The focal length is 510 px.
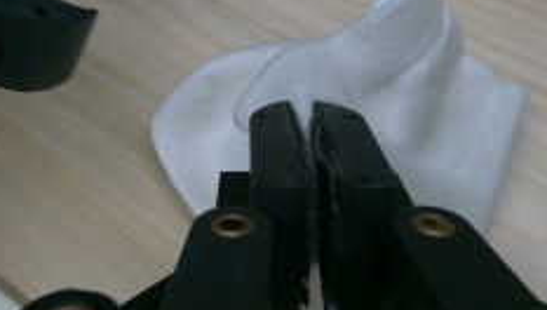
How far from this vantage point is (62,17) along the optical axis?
10.2cm

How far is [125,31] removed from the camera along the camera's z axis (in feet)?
0.617

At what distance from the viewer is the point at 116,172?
0.544 feet

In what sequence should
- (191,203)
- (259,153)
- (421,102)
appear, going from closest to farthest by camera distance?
1. (259,153)
2. (421,102)
3. (191,203)

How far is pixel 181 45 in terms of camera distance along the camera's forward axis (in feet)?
0.599

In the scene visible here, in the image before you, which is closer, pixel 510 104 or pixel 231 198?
pixel 231 198

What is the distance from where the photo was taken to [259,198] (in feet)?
0.251

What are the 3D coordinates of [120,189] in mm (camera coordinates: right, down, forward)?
(-49, 11, 163)

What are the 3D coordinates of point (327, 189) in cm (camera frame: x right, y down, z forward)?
(0.9, 0.5, 8.4)

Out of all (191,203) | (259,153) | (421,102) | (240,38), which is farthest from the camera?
(240,38)

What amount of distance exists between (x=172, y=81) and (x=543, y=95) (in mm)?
121

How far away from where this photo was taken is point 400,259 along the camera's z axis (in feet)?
0.226

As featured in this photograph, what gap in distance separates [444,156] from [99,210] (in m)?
0.105

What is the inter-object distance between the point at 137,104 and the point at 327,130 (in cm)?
10.2

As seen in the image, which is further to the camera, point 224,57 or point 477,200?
point 224,57

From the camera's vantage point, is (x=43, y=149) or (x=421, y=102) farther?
(x=43, y=149)

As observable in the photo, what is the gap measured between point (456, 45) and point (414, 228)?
0.092 m

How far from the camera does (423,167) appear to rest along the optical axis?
0.140 meters

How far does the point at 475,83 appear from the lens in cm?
15.4

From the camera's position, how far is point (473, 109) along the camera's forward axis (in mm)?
149

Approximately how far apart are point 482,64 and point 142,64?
115mm

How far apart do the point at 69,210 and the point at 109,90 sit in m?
0.044

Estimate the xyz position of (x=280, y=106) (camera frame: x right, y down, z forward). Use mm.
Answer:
(1, -9, 99)
